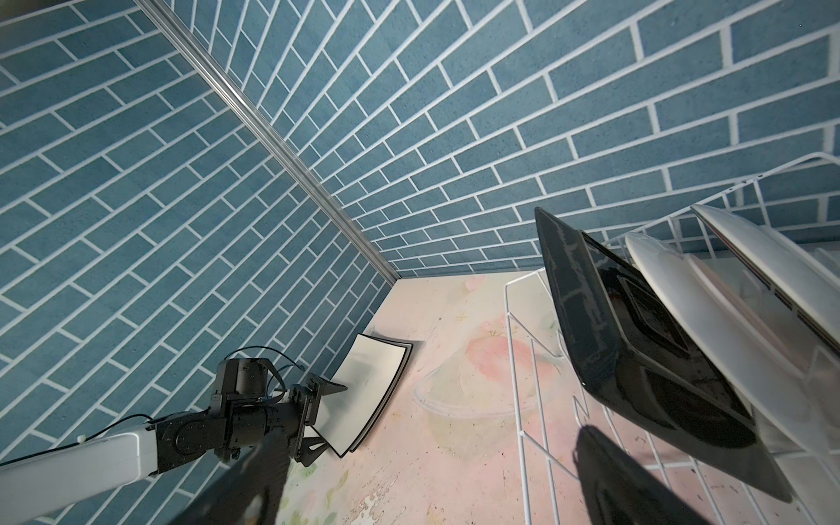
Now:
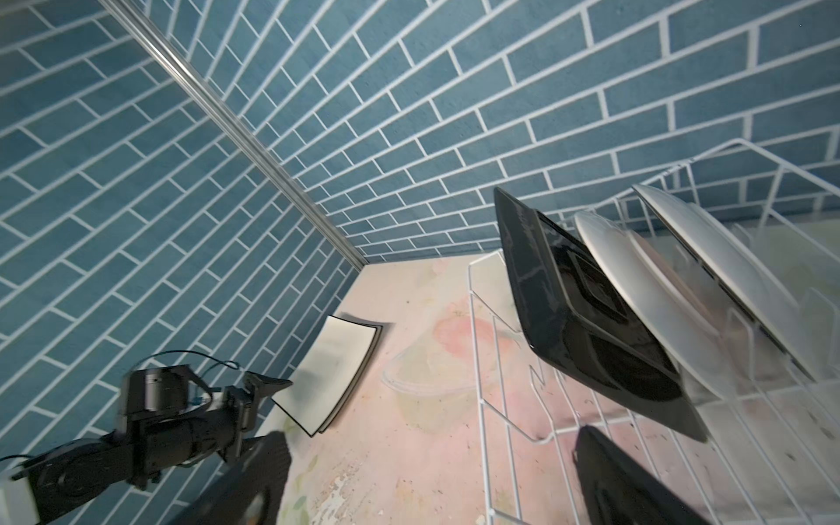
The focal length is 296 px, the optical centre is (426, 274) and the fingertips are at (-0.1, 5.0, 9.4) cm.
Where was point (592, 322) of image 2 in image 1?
[648, 356]
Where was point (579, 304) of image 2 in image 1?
[632, 335]
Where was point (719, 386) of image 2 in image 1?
[805, 437]
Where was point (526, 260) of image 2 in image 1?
[569, 282]
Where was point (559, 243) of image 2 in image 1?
[604, 264]
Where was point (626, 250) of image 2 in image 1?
[684, 275]
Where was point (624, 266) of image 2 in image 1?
[683, 292]
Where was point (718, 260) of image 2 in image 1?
[797, 288]
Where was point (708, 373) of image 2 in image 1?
[790, 420]
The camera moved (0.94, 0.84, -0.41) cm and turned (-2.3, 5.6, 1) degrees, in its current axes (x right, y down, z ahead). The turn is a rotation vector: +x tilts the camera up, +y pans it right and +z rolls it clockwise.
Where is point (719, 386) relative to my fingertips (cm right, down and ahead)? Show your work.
Match in image 1: (805, 437)
Lens distortion: small, but non-square pixels can throw off triangulation
Estimated depth ~ 22.0 cm
Right of the camera ~ 21.8 cm
Down from the camera ~ 7.8 cm
Offset = (right, down, depth) - fingertips = (21.8, 7.8, 22.0) - (-0.1, 5.0, 9.4) = (21.9, 2.8, 12.6) cm
Between the fingers? no
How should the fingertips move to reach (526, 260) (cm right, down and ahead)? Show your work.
Match in image 1: (569, 282)
Lens distortion: small
Without the rotation = (569, 282) rotated by (2.3, -5.6, -1) degrees = (535, 268)
Shift in x = 535 - 526 = 9 px, too small to triangulate
Estimated depth ~ 24.3 cm
Right of the camera = (x - centre x) * depth / focal length = (526 - 426) * 24.3 / 296 = 8.2 cm
Down from the camera = (y - centre y) * depth / focal length = (260 - 274) * 24.3 / 296 = -1.1 cm
Offset = (right, down, depth) - fingertips = (8.2, -1.1, 24.3) - (-0.1, 5.0, 9.4) = (8.3, -6.1, 14.9) cm
Between the fingers? no
